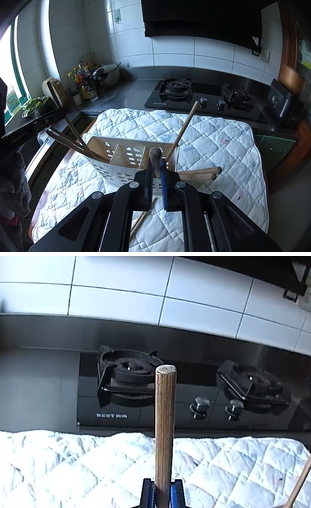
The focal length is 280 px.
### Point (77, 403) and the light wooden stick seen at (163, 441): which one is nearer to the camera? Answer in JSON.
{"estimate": "light wooden stick seen at (163, 441)"}

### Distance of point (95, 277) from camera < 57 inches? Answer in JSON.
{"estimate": true}

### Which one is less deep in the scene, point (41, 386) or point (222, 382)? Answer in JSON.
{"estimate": "point (41, 386)"}

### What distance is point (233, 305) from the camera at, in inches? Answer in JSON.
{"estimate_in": 41.5}

